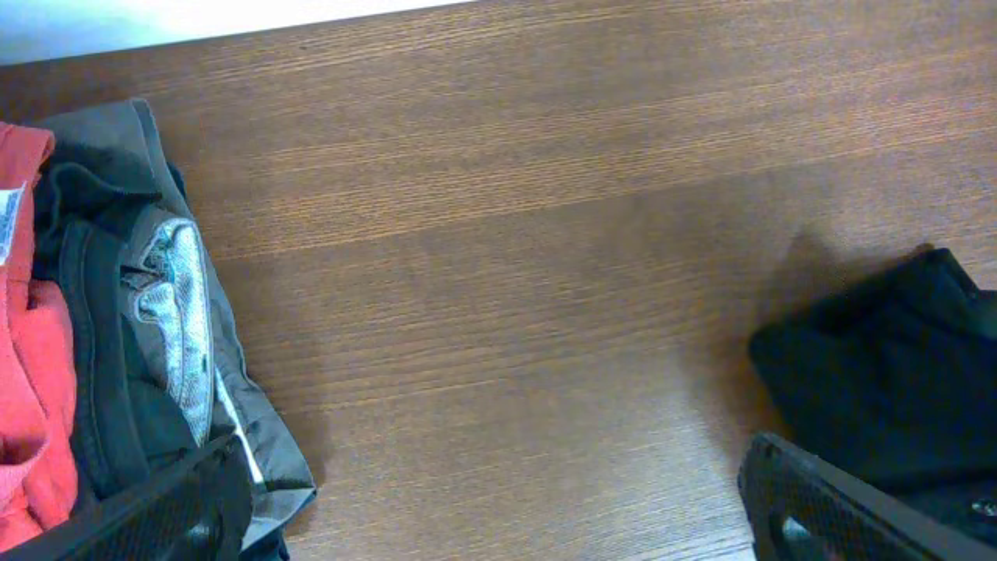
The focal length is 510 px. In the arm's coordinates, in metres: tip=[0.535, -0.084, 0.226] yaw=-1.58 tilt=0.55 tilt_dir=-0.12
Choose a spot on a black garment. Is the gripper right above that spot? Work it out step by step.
Black garment: pixel (877, 365)
Spot straight below the gripper: (474, 367)
Offset right in the picture ≈ 0.259 m
Offset up in the picture ≈ 0.003 m
Picture right, in the arm's axes = (cos(yaw), sin(yaw)) = (cos(-1.58), sin(-1.58)) = (-0.009, -1.000)
Picture up, in the arm's axes = (-sin(yaw), cos(yaw)) = (1.000, -0.009)
Move = offset right × picture right + offset up × picture up = 0.259 × (-0.009, -1.000) + 0.003 × (1.000, -0.009) = (0.001, -0.259) m
Target = tip + move = (0.535, -0.084) + (0.001, -0.259) = (0.536, -0.343) m
Distance to move = √(0.001² + (-0.259)²) = 0.259 m
Lined up (within 0.02 m)? 0.259 ≥ 0.02, so no
